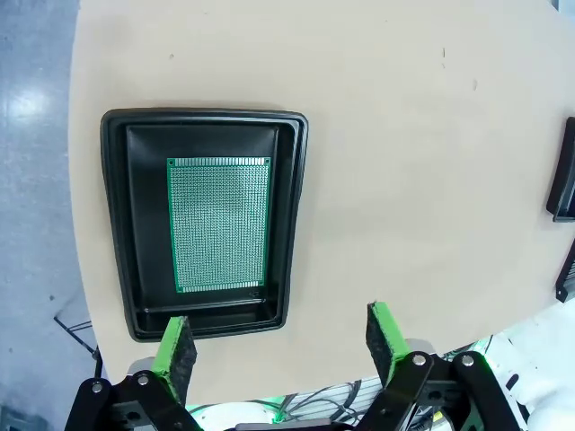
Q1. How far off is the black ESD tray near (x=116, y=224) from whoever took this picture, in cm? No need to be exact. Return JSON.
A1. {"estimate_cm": 20}

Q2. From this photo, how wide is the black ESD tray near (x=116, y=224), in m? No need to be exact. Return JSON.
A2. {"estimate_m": 0.13}

